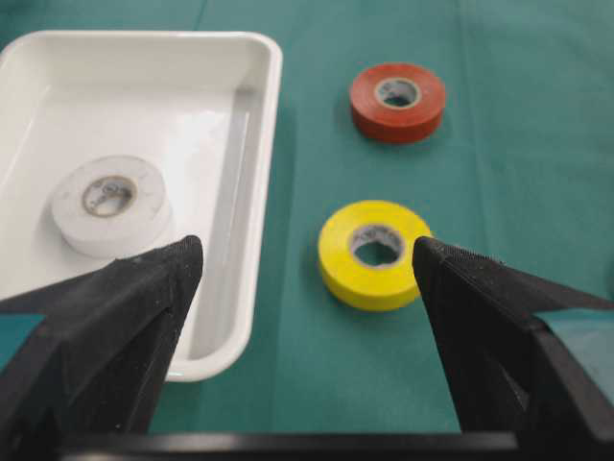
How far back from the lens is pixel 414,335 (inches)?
14.7 inches
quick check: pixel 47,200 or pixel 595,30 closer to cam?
Pixel 47,200
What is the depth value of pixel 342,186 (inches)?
17.5 inches
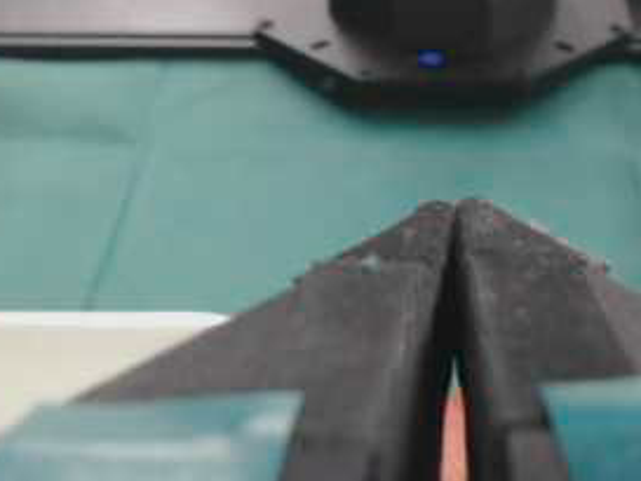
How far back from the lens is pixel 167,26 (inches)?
34.1 inches
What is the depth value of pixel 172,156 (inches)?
29.2 inches
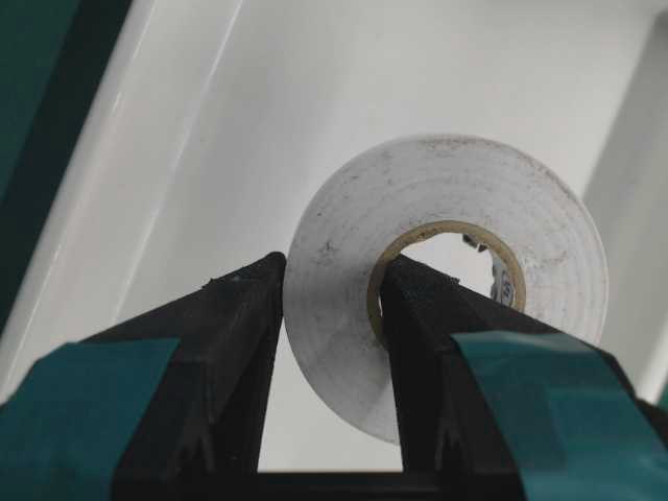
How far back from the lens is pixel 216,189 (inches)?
10.8 inches
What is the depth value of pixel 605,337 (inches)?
10.3 inches
